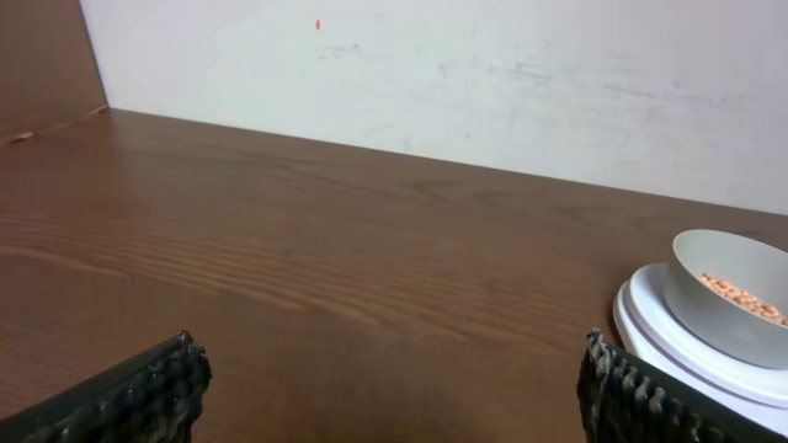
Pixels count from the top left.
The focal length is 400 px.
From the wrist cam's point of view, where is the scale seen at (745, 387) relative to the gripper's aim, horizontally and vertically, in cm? 23.6 cm right, 14.6 cm down
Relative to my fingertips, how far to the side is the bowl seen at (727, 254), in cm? 28.2 cm right
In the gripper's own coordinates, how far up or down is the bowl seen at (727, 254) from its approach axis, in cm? 10.1 cm down
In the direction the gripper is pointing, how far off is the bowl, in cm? 22.1 cm
